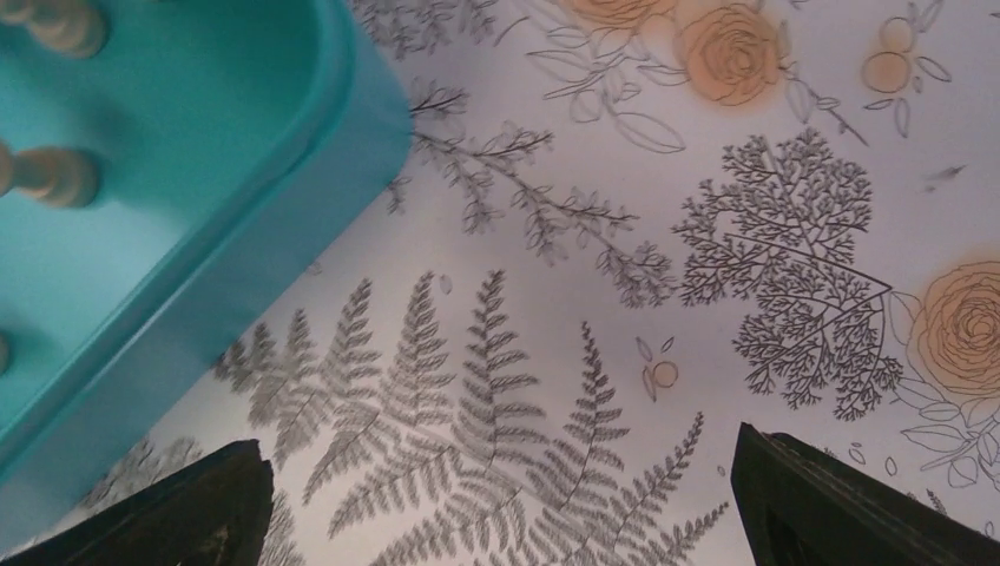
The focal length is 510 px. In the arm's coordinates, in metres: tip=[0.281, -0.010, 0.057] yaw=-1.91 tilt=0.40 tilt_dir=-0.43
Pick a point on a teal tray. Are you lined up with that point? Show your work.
Teal tray: pixel (230, 109)
Going straight down, the gripper lands at: (507, 398)
Offset right in the image ~ -0.075 m
Offset up in the image ~ 0.082 m
Image right, in the arm's axes = (cos(yaw), sin(yaw)) = (cos(-1.91), sin(-1.91)) = (-0.333, -0.943)
Image up, in the arm's axes = (-sin(yaw), cos(yaw)) = (0.943, -0.333)
Move = offset right * image right + offset up * image up = -0.075 * (-0.333, -0.943) + 0.082 * (0.943, -0.333) = (0.102, 0.043) m
Goal = tip + move = (0.281, -0.010) + (0.102, 0.043) = (0.383, 0.033) m
Distance to move = sqrt(0.102**2 + 0.043**2) = 0.111 m
Lined up (within 0.02 m)? 0.111 >= 0.02, so no
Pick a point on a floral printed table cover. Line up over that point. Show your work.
Floral printed table cover: pixel (671, 250)
Going straight down, the gripper lands at: (507, 398)
Offset right in the image ~ 0.047 m
Offset up in the image ~ 0.042 m
Image right, in the arm's axes = (cos(yaw), sin(yaw)) = (cos(-1.91), sin(-1.91)) = (-0.333, -0.943)
Image up, in the arm's axes = (-sin(yaw), cos(yaw)) = (0.943, -0.333)
Move = offset right * image right + offset up * image up = 0.047 * (-0.333, -0.943) + 0.042 * (0.943, -0.333) = (0.024, -0.058) m
Goal = tip + move = (0.281, -0.010) + (0.024, -0.058) = (0.305, -0.068) m
Distance to move = sqrt(0.024**2 + (-0.058)**2) = 0.063 m
Lined up already (within 0.02 m)? 0.063 >= 0.02, so no
